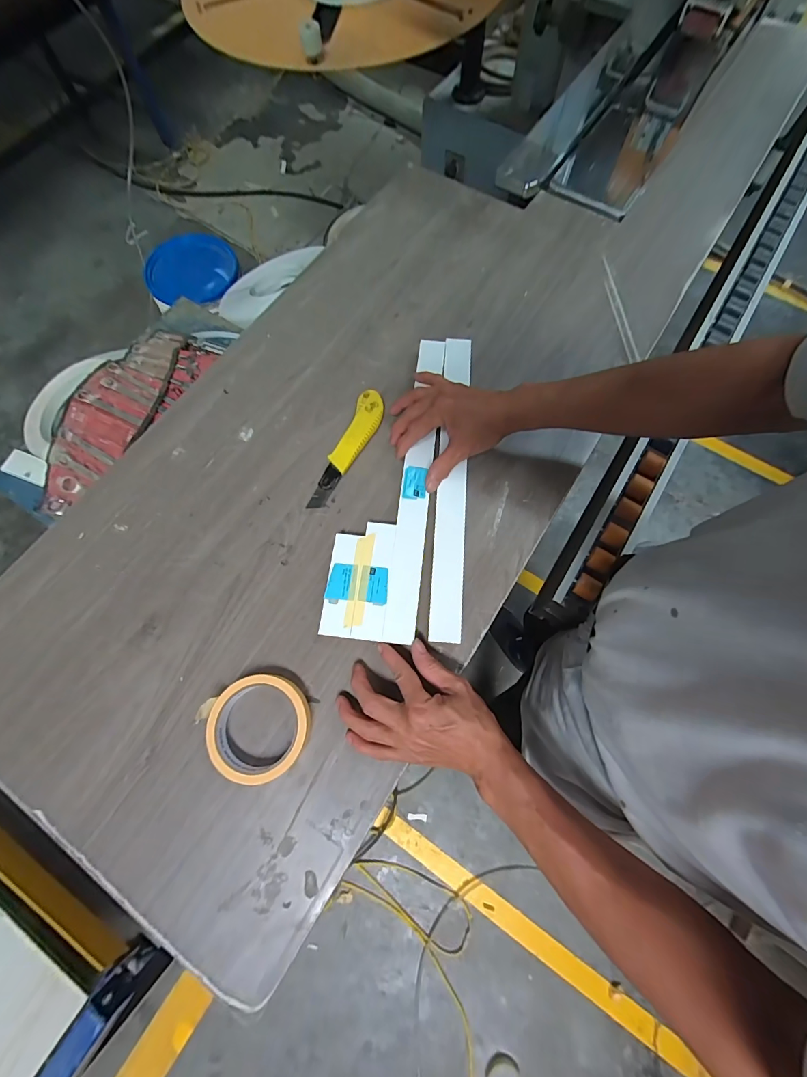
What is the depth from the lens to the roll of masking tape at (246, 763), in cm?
39.9
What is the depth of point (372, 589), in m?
0.441
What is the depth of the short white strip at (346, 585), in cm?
44.8
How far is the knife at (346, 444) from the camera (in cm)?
49.8
